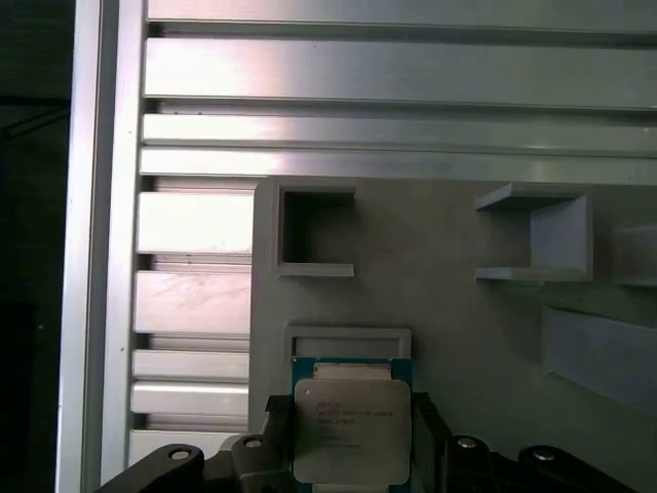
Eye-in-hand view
What's the depth to the fixture plate at (x=462, y=309), in millimetres? Answer in JSON.
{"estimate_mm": 196}
Which lies at a shorter distance from the camera: the surface at (x=87, y=468) or the cpu at (x=351, y=432)? Answer in JSON.
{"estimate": "cpu at (x=351, y=432)"}
Give me the range from the camera to the surface at (x=476, y=145). Use millimetres. Answer in JSON.
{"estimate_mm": 207}
Which one is more distant from the lens: the surface at (x=586, y=218) or the surface at (x=527, y=313)? Answer in JSON.
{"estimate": "surface at (x=527, y=313)"}
Find the distance between the surface at (x=156, y=200) and the camera. Use millimetres. Answer in JSON.
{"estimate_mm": 206}
